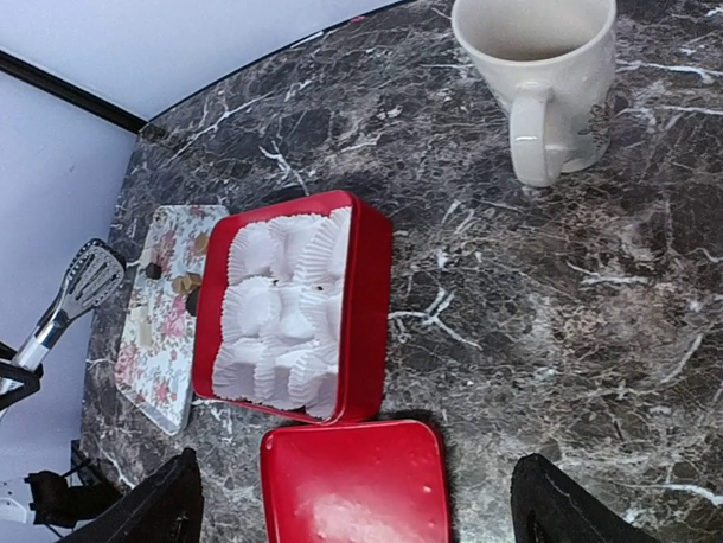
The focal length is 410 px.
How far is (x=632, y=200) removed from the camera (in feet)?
0.81

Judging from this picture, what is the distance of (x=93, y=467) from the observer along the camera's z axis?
1.914 ft

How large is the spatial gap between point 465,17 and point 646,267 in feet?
0.66

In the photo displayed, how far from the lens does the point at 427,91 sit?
36.9 cm

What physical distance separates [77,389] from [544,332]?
0.86 m

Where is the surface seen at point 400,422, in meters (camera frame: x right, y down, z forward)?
(0.030, 0.117, 0.299)

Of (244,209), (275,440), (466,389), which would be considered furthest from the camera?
(244,209)

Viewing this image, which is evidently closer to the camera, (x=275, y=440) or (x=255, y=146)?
(x=275, y=440)

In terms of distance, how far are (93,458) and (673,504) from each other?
846 millimetres

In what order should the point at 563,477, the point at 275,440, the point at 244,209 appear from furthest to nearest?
the point at 244,209 > the point at 275,440 > the point at 563,477

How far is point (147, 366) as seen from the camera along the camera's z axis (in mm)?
519

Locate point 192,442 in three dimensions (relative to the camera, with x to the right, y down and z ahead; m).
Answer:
(-0.206, 0.209, 0.437)

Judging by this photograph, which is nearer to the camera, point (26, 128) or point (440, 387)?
point (440, 387)

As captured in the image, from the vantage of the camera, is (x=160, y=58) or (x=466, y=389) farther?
(x=160, y=58)

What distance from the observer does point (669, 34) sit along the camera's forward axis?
24.2 centimetres

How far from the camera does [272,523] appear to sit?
0.34 m

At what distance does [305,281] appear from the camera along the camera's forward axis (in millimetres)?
359

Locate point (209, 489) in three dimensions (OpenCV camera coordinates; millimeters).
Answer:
(-177, 253, 405)

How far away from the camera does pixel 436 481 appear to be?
27.5 centimetres

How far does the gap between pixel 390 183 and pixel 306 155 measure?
12.2 centimetres

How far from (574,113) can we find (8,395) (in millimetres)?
501

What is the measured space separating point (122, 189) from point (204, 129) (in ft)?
0.98

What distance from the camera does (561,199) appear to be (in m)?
0.28
